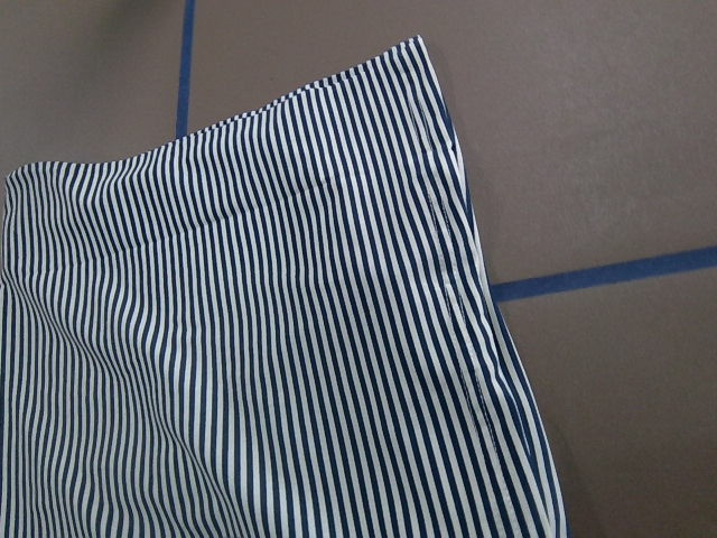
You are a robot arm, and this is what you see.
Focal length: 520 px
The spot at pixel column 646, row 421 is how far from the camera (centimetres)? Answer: 22.9 cm
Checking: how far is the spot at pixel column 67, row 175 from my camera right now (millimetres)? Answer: 390 mm
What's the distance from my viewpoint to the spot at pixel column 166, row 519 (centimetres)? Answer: 28.1 cm
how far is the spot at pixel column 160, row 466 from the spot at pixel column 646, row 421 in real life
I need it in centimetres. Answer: 24.9 cm
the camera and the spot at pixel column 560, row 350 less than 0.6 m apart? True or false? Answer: true
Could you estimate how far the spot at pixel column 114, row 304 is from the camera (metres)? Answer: 0.338 m
